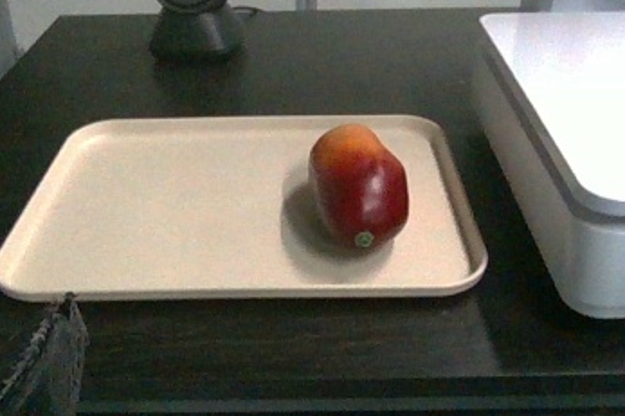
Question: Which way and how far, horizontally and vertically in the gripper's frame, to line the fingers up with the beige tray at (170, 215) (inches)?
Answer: 4 left / 8 down

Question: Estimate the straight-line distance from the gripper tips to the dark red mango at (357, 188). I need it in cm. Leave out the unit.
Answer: 34

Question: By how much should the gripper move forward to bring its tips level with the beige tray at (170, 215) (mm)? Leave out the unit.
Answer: 340

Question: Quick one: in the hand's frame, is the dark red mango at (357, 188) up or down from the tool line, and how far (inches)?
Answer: 6 down

